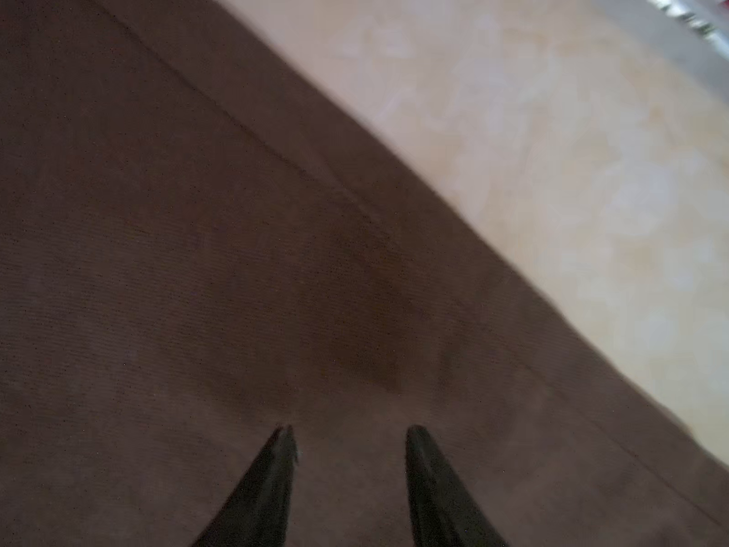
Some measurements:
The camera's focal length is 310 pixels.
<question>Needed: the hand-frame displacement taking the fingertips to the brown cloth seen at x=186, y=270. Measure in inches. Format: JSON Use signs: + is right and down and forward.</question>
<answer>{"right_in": -2.2, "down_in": -1.6, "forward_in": 1.3}</answer>
